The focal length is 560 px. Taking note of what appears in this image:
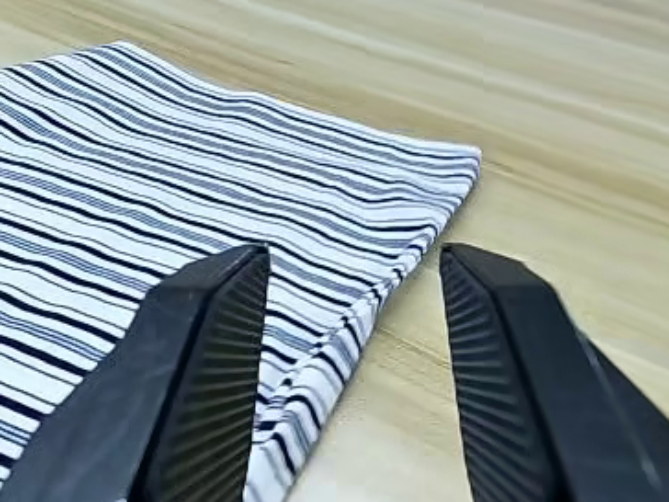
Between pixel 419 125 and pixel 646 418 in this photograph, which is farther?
pixel 419 125

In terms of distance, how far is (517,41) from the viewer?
16.93 inches

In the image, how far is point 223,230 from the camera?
0.262 metres

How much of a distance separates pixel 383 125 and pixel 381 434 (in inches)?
7.77

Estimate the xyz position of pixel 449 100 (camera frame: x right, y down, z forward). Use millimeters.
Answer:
(77, -101, 364)

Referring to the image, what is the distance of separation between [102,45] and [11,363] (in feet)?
0.841

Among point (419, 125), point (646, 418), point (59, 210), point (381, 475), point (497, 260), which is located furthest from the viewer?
point (419, 125)

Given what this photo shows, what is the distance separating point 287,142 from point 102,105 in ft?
0.364

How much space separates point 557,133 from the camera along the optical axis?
1.123 ft

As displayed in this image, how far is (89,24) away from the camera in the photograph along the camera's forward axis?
0.406 m

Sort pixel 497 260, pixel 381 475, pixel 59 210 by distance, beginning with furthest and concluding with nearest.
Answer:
pixel 59 210 > pixel 381 475 > pixel 497 260

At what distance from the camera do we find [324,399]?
0.203m

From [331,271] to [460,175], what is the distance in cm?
10.4

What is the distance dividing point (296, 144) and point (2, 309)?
0.164m

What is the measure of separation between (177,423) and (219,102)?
1.005 ft

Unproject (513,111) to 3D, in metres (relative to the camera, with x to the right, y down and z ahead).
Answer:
(0.119, -0.092, 0.359)

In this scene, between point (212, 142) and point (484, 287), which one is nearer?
point (484, 287)

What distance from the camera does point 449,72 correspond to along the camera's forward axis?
1.279ft

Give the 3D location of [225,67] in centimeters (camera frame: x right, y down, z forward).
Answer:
(-7.3, -12.4, 37.4)

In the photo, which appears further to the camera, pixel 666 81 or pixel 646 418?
pixel 666 81

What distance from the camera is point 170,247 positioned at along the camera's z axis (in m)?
0.251

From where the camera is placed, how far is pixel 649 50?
1.424 ft

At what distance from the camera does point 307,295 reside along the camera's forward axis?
0.786 feet
